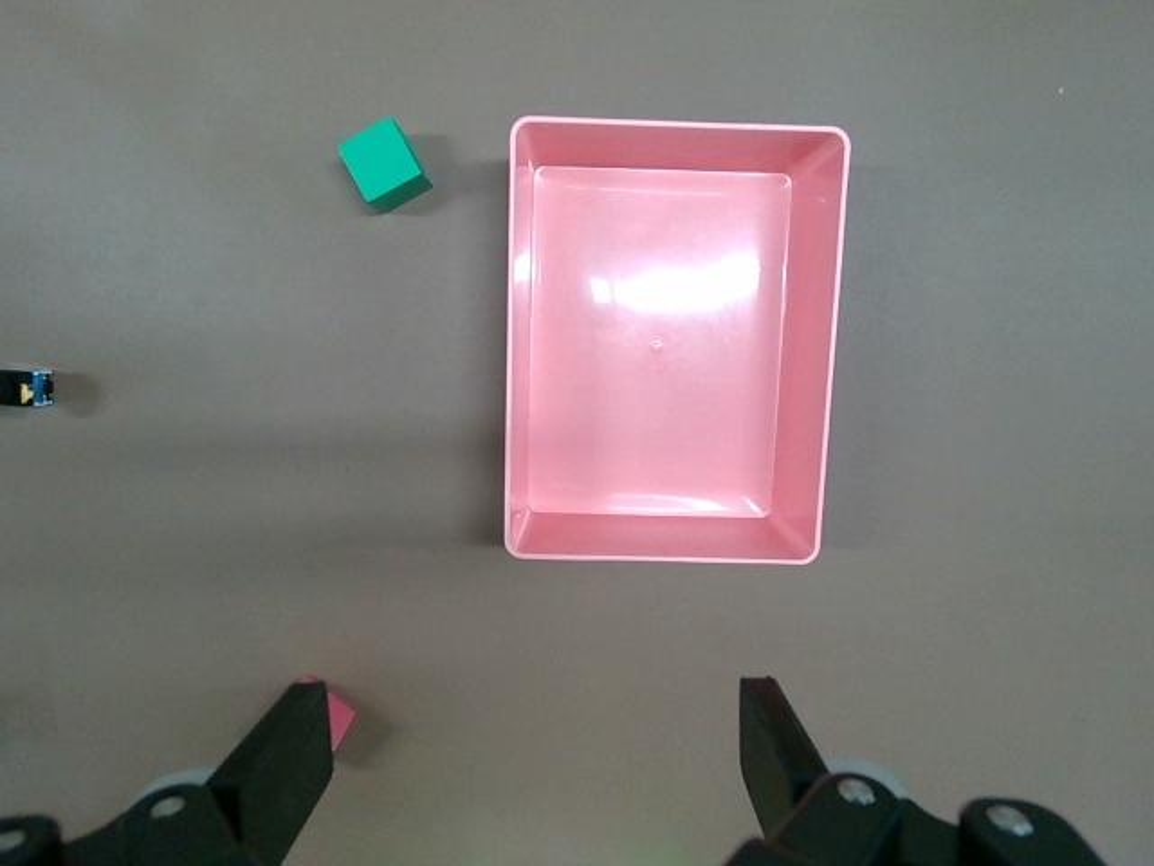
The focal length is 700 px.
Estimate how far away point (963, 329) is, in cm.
60.6
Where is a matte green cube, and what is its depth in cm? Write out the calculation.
Position in the image: (383, 163)
Opposite edges: (364, 130), (404, 202)
Apparent size = √((404 - 364)² + (202 - 130)²) = 82 px
Actual size ≈ 6.1 cm
Depth = focal length · actual size / apparent size = 700 · 6.1 / 82 = 52.1 cm
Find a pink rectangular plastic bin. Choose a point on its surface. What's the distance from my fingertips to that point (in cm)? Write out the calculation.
Where the fingertips would meet: at (535, 690), depth ≈ 16.4 cm
Pink rectangular plastic bin: at (675, 248), depth ≈ 59.6 cm
Ahead = object depth - fingertip depth = 59.6 - 16.4 = 43.2 cm
Right of the fingertips ≈ 9.1 cm
Down from the fingertips ≈ -22.0 cm
Straight-line distance = √(ahead² + right² + down²) = √(43.2² + 9.1² + (-22.0)²) = 49.3 cm
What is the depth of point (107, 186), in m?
0.58
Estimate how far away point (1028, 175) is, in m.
0.59
